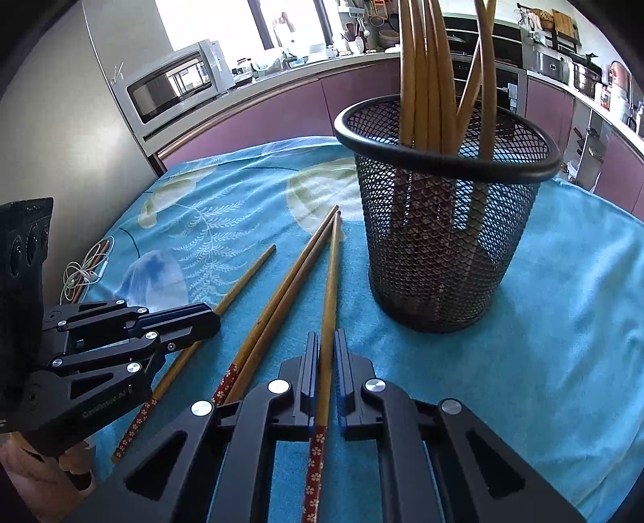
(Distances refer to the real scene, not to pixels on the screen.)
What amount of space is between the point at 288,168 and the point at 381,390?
261 mm

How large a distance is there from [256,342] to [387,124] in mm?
140

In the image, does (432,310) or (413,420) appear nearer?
(413,420)

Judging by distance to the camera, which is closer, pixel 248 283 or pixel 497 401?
pixel 497 401

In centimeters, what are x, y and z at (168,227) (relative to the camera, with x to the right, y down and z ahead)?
(-19.6, -6.5, 26.3)

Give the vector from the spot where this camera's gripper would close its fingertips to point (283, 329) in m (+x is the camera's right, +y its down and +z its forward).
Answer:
(-0.025, -0.006, 0.016)

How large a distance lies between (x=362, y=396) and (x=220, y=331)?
113 millimetres

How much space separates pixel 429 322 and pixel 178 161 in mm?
720

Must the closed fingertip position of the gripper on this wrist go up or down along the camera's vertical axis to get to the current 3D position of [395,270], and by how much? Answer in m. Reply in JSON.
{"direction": "up", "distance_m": 0.040}

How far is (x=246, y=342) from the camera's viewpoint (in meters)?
0.138

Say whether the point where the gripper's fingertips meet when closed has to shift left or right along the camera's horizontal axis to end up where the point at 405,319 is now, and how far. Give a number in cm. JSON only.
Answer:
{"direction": "right", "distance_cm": 4.2}

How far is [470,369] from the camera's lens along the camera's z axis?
0.103 meters

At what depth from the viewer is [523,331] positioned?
10.4 cm

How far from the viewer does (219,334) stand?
15.3 cm

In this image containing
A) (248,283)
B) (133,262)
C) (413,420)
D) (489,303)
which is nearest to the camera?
(413,420)

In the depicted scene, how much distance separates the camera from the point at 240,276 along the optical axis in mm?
180

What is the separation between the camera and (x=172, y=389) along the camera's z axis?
0.133 meters

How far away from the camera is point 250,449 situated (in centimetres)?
5.2

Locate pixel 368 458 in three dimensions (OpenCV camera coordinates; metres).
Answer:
(0.021, 0.083, 0.091)

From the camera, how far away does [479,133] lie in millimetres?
84

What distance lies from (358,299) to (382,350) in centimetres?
3.5

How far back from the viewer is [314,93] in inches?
31.84

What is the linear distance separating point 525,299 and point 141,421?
0.264m

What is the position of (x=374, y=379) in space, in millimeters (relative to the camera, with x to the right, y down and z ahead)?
(18, 36, 82)

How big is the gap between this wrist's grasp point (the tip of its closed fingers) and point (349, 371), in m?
0.041

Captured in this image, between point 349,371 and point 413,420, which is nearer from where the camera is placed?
point 413,420

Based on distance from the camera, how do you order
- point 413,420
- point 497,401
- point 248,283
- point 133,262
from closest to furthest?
point 413,420
point 497,401
point 248,283
point 133,262
